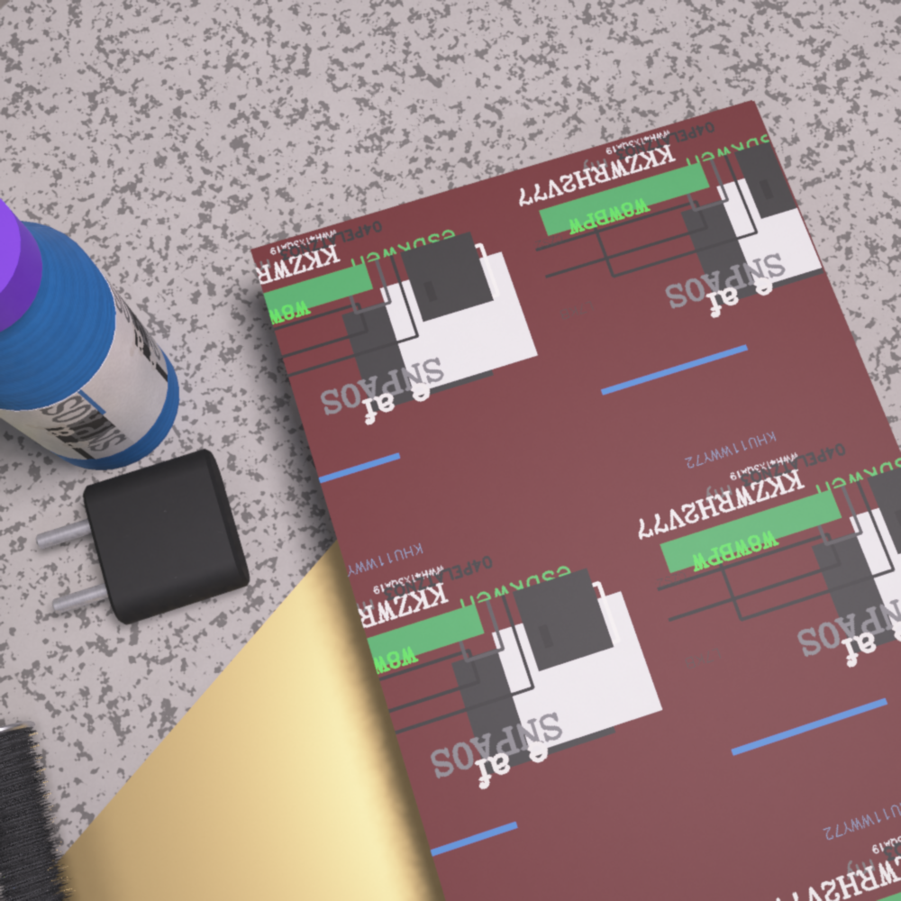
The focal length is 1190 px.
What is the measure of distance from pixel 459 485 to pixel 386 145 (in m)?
0.121

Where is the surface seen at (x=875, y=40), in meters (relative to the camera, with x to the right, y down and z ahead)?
(0.134, -0.130, 0.377)

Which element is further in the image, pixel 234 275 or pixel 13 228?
pixel 234 275

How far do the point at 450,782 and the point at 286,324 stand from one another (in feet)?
0.416

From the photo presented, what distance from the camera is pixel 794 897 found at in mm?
287

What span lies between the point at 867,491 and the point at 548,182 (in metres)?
0.119

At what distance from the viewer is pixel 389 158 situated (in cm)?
36.9

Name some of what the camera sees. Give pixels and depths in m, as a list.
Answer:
- charger (158, 539): 0.326 m

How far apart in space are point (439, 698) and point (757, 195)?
0.162 m

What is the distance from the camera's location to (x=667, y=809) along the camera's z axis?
292 mm

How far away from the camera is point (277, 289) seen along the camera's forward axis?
323mm

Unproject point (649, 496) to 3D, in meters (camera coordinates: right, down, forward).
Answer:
(0.052, 0.012, 0.310)

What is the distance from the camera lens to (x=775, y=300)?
0.322 meters

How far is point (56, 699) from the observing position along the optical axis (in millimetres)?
332

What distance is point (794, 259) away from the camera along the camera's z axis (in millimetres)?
325

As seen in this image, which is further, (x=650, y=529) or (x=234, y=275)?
(x=234, y=275)

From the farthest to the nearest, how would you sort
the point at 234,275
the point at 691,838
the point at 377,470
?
the point at 234,275, the point at 377,470, the point at 691,838

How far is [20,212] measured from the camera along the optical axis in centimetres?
36.5
